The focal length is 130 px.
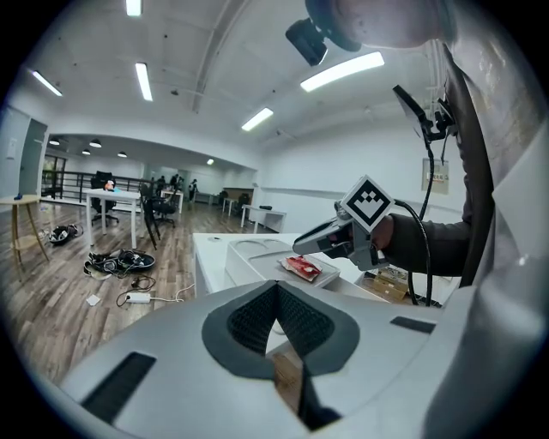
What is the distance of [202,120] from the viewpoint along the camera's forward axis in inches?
124.11

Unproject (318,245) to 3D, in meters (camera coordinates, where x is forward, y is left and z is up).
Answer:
(0.217, -0.073, -0.051)

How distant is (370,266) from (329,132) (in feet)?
11.252

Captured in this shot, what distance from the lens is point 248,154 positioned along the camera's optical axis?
14.172ft

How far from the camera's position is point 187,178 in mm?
4929

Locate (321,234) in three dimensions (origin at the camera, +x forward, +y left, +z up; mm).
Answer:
(217, -77, -31)

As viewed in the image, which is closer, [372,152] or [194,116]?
[372,152]

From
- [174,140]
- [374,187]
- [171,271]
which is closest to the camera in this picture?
[374,187]

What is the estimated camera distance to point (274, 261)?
291 mm

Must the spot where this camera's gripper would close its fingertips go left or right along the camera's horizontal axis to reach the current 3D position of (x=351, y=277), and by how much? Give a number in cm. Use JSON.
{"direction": "right", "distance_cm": 27.6}

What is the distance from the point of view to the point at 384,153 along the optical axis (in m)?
1.804

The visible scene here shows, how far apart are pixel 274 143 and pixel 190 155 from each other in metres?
3.734

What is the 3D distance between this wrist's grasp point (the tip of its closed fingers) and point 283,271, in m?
0.154

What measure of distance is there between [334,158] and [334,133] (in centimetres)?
64.8

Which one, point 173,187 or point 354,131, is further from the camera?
point 173,187

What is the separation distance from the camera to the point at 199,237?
53.9 centimetres

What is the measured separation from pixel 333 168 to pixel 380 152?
102.4 centimetres

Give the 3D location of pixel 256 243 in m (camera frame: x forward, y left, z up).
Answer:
(0.381, 0.062, -0.080)

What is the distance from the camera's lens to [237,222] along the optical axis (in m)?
4.425

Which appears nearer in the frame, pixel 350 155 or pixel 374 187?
pixel 374 187

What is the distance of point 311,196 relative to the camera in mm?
3160

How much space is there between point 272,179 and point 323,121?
2.358m

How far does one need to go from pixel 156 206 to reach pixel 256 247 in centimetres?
306.4

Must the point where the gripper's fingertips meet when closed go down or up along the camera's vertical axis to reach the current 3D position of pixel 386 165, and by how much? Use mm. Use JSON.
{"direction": "up", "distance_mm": 964}

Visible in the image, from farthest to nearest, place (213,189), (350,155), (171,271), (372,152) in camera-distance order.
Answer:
(213,189), (350,155), (372,152), (171,271)

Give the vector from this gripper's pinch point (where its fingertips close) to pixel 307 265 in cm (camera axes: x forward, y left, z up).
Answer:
(14.8, -5.7, -4.9)

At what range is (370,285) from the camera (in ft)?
5.583
